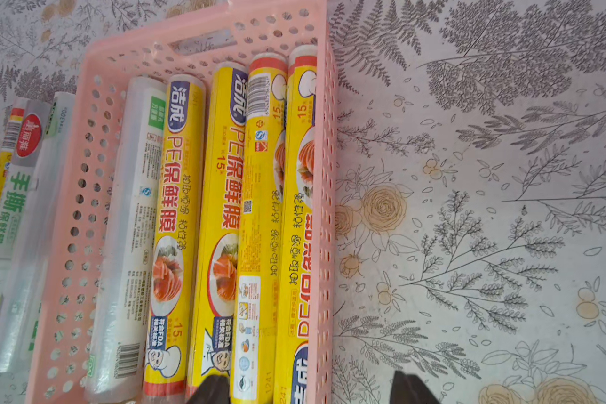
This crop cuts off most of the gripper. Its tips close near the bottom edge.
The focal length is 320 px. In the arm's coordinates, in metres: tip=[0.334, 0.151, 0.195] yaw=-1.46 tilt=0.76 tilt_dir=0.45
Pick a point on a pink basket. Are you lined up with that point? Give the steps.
Pink basket: at (202, 32)
Going straight down, the gripper lands at: (374, 335)
Gap right in the picture ≈ -0.132 m
Gap up in the picture ≈ 0.242 m
Picture right, in the arm's axes = (cos(yaw), sin(yaw)) = (cos(-1.46), sin(-1.46)) = (0.111, -0.994)
Picture up, in the arm's axes = (-sin(yaw), cos(yaw)) = (0.994, 0.111)
Move = gap right × picture right + gap up × picture up = -0.132 × (0.111, -0.994) + 0.242 × (0.994, 0.111) = (0.226, 0.158) m
Target = tip + move = (0.334, 0.151) + (0.226, 0.158) = (0.560, 0.309) m
Length of the move = √(0.226² + 0.158²) = 0.276 m
Lined up (within 0.02 m)? 0.276 ≥ 0.02, so no
